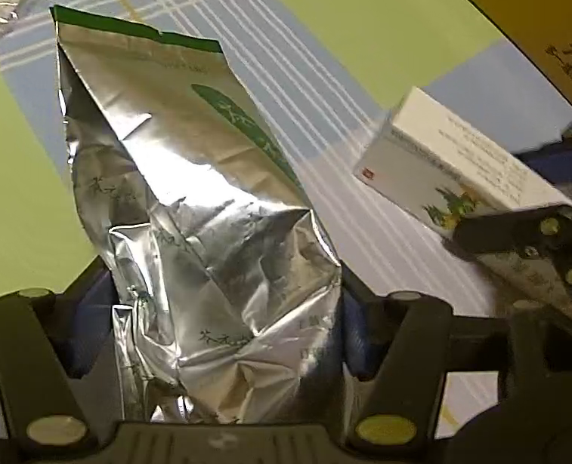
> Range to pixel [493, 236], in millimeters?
I'd estimate 214 millimeters.
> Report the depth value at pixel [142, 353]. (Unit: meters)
Around 0.134 meters.
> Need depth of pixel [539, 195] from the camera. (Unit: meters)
It's 0.215 meters away.
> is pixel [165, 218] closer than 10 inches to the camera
Yes.
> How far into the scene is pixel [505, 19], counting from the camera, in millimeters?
Close to 321 millimeters.
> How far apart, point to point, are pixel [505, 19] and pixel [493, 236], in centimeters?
I'd say 18.1 centimeters.
